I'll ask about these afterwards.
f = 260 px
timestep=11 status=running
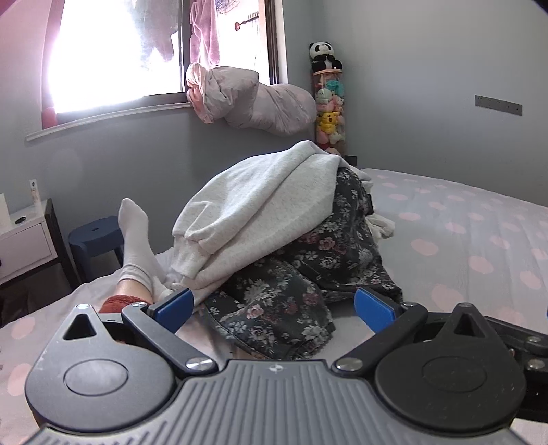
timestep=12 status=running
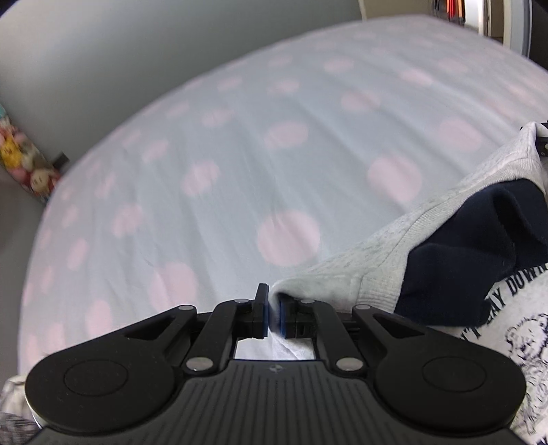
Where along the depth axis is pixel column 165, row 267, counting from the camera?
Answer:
Roughly 0.296m
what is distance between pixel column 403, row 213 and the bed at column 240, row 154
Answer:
Roughly 0.245m
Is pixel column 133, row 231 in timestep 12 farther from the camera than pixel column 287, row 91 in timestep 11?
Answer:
Nope
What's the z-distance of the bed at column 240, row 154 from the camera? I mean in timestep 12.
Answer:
Roughly 0.376m
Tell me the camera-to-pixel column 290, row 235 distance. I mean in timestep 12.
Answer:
Roughly 0.267m
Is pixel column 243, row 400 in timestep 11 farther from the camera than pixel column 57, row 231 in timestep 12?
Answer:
Nope
